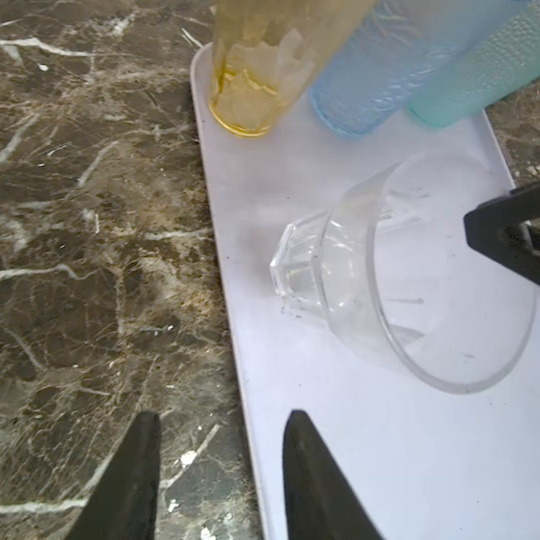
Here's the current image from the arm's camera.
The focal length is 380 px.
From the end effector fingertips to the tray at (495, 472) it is twenty-seven centimetres.
